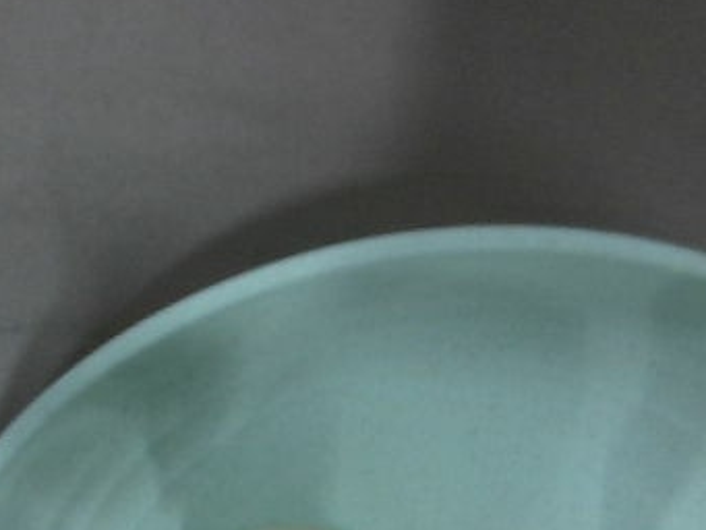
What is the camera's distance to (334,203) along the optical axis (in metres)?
0.16

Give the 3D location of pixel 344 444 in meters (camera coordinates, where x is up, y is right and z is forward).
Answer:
(-0.032, -0.001, 0.168)

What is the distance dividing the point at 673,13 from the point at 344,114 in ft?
0.17

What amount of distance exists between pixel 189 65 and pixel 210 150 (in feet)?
0.04

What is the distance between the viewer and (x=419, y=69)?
15.4 centimetres

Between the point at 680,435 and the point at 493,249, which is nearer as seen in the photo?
the point at 493,249

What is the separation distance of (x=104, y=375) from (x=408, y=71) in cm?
6.7

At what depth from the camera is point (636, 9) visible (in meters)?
0.15

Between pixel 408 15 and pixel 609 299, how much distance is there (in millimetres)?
53

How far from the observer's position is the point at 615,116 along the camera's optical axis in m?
0.16

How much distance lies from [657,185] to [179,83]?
79mm

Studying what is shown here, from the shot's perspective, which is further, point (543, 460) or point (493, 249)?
point (543, 460)

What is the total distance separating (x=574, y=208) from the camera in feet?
0.53

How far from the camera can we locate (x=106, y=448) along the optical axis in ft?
0.52

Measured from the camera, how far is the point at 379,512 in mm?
173

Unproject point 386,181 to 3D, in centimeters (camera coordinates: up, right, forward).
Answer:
(1.4, 0.5, 15.8)

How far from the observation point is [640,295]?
0.486 feet

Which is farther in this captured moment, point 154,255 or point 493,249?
point 154,255

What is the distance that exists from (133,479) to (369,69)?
80 mm

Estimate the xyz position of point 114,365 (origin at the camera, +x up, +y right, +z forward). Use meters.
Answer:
(-0.015, -0.035, 0.137)

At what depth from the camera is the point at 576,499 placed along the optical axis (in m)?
0.17
